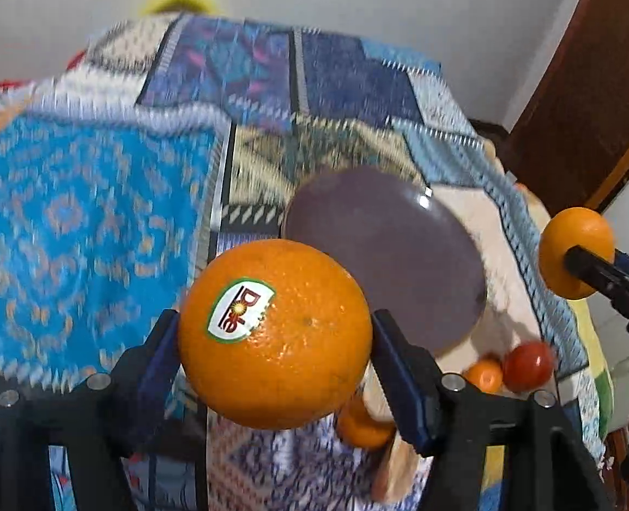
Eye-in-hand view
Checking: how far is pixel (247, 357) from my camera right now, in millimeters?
Estimated at 85 mm.
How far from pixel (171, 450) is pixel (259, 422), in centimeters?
Roughly 10.8 cm.
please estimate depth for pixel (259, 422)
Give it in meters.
Around 0.089 m.
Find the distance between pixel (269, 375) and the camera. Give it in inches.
The depth is 3.3 in.
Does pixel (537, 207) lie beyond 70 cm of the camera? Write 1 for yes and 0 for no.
0
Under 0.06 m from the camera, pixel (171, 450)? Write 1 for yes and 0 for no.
0
